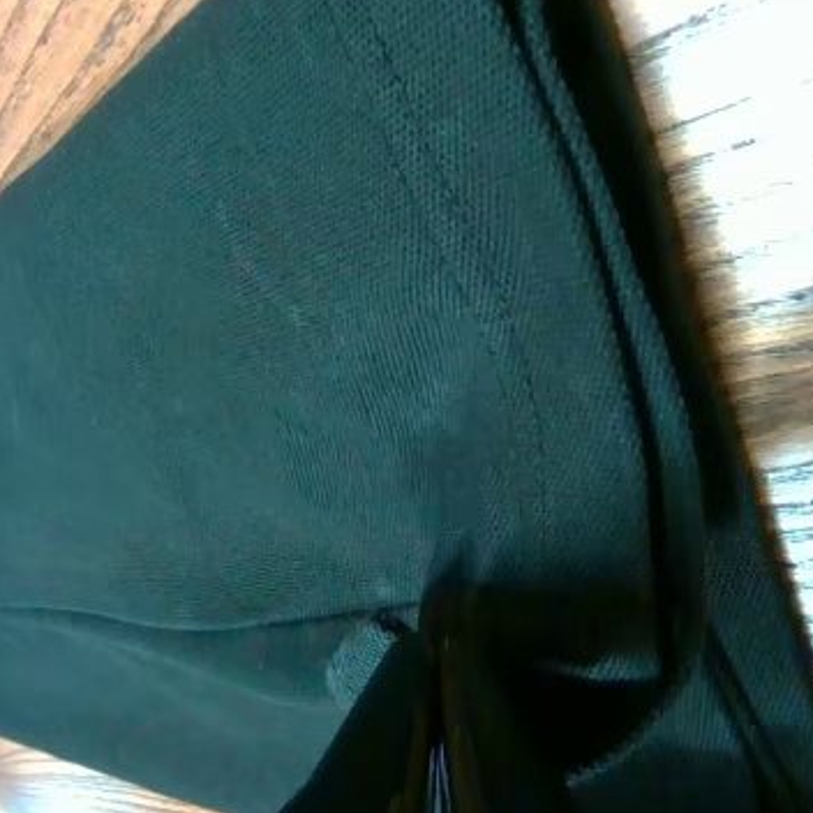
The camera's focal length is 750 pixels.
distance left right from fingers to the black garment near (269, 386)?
My estimate is 3.0 cm to the left.
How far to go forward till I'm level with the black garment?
About 5.3 cm.
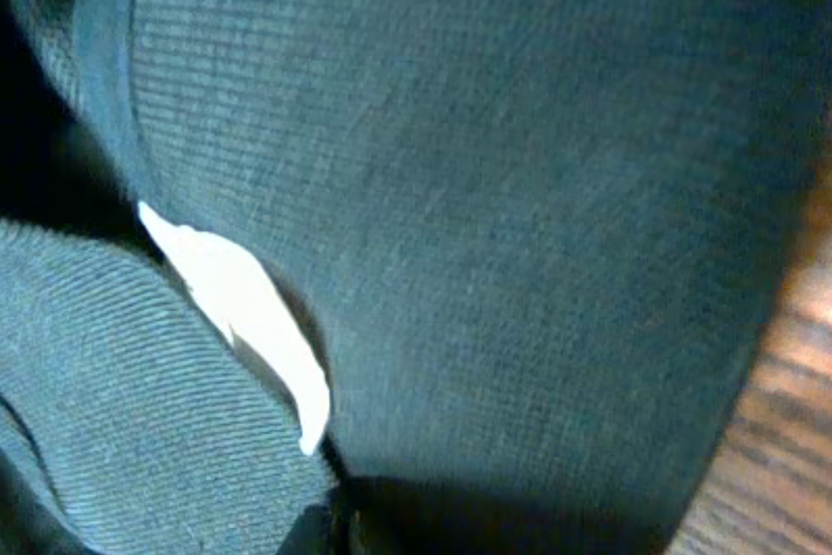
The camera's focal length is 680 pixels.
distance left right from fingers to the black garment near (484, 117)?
My estimate is 1.5 cm to the right.
